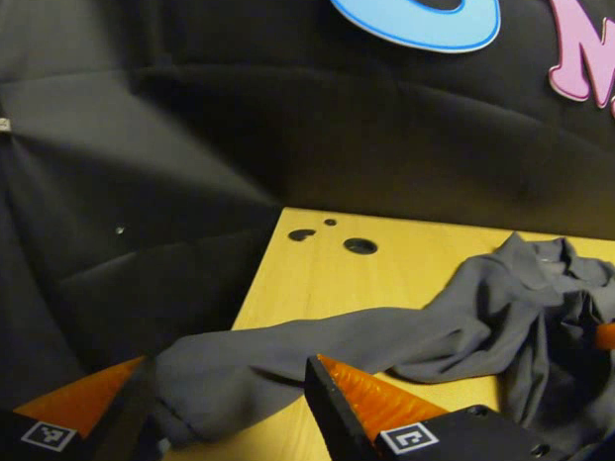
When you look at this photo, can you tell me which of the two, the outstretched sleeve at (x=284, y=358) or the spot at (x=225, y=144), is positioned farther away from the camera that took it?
spot at (x=225, y=144)
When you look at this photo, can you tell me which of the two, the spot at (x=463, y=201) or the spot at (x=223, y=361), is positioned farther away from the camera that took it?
spot at (x=463, y=201)
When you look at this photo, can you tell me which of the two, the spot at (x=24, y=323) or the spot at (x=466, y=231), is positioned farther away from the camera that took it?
spot at (x=466, y=231)
